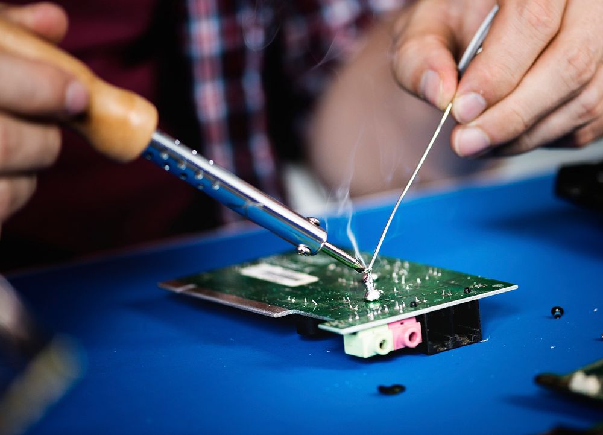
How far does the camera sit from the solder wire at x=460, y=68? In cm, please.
40.7 cm
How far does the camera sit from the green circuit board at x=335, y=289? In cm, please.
37.3 cm
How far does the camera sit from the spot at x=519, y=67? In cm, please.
38.9 cm
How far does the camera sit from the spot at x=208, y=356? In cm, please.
35.0 cm
